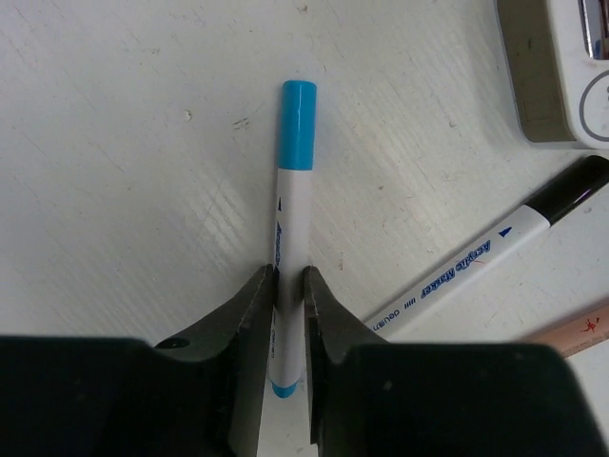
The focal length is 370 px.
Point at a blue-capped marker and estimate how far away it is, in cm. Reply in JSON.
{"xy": [299, 94], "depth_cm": 12.8}
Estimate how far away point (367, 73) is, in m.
0.133
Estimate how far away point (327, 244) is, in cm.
14.7
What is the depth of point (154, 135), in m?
0.138
